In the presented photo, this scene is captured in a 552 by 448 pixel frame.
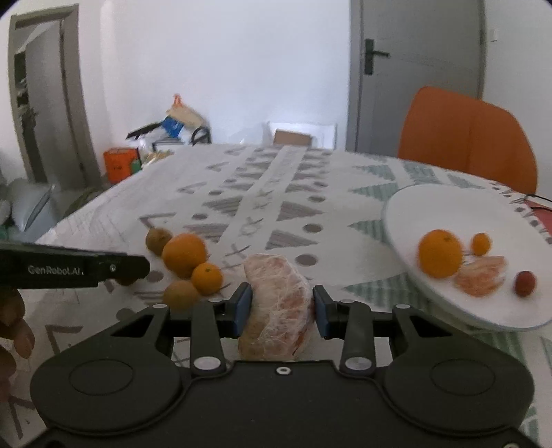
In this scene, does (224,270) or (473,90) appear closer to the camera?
(224,270)

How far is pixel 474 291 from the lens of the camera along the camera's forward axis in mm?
165

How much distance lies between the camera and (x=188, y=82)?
1630 mm

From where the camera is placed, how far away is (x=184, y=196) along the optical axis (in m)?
0.321

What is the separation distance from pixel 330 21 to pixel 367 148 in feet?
2.847

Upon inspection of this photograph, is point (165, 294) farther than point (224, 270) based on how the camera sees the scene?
No

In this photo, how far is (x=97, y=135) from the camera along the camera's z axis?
6.479 feet

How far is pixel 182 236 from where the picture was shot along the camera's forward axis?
0.205 meters

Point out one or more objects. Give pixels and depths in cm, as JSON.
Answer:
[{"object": "peeled pomelo wedge", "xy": [278, 307], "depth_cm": 11.9}, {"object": "white plate", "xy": [414, 207], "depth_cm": 24.5}]

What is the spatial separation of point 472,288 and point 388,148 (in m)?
1.546

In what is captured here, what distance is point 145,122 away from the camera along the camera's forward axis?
1.900 meters

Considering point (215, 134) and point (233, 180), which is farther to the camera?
point (215, 134)

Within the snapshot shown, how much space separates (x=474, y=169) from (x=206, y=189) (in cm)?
71.5

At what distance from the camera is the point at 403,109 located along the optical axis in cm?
134.9

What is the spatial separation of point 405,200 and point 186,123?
1.773 metres

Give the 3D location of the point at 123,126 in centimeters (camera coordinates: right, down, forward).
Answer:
(-153.2, -96.6, 198.3)

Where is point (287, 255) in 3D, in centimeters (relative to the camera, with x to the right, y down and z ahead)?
(0.3, 2.5, 22.9)

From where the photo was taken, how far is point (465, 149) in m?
0.583
